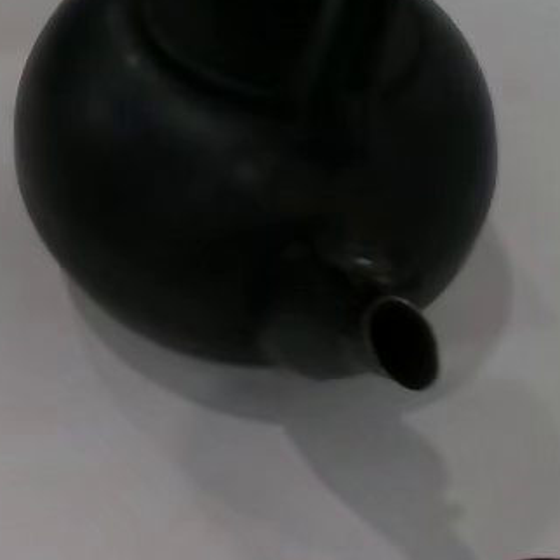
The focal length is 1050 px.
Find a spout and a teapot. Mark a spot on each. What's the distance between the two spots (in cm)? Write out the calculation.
Spout: at (395, 338), depth: about 19.8 cm
Teapot: at (246, 148), depth: about 23.2 cm
Gap in the image plane: about 4.7 cm
Depth gap = 23.2 - 19.8 = 3.4 cm
Distance = sqrt(gap in the image plane^2 + depth gap^2) = sqrt(4.7^2 + 3.4^2) = 5.8 cm
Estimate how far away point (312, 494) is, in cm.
26.4
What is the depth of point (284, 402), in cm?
28.2
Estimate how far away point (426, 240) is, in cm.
24.7
